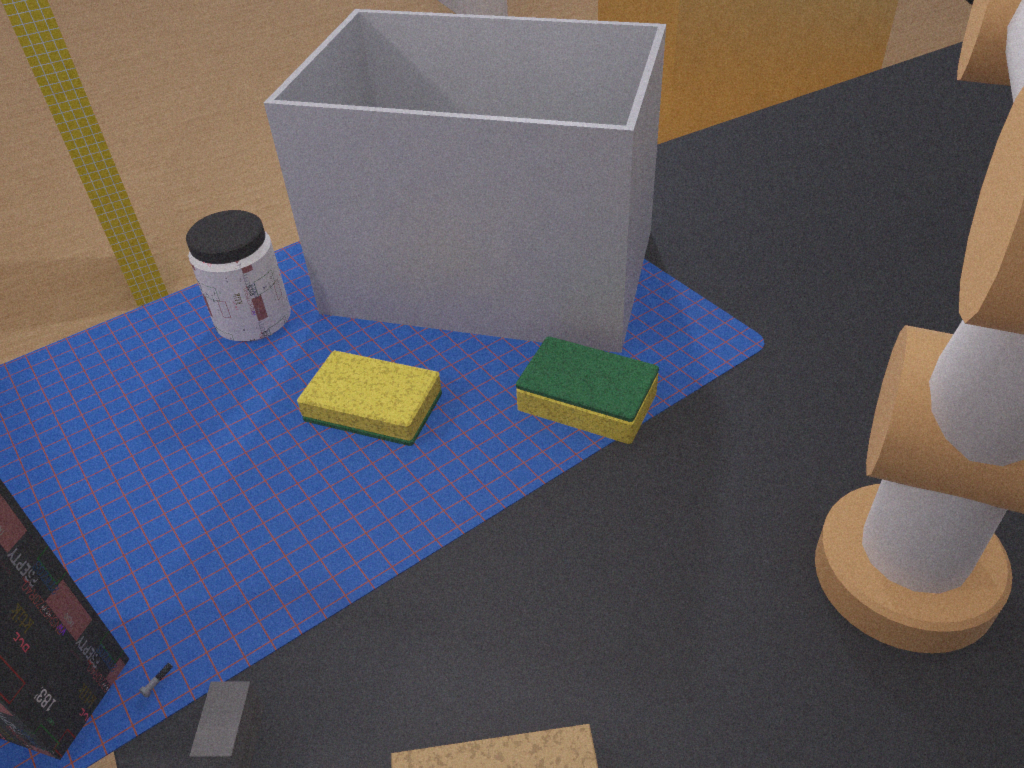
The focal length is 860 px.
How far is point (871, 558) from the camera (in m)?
0.571
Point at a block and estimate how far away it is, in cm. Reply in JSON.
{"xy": [228, 726], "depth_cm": 51.2}
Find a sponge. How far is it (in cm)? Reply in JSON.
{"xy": [371, 397], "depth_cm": 72.1}
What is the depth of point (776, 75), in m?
2.314
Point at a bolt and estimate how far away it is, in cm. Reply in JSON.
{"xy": [155, 680], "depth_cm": 56.7}
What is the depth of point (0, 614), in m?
0.470
